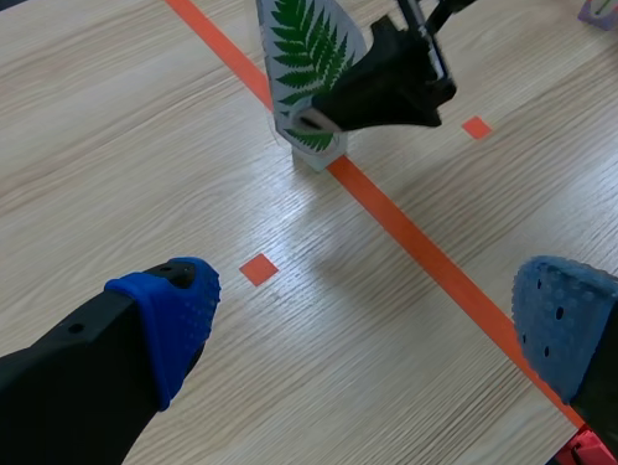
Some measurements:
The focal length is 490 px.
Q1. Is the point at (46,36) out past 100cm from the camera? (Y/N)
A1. N.

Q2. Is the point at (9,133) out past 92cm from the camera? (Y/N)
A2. N.

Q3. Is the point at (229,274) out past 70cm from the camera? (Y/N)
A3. N.

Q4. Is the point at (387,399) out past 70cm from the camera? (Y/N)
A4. N.

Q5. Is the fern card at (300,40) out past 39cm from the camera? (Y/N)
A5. N.

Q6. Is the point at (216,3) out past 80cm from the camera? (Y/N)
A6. N.

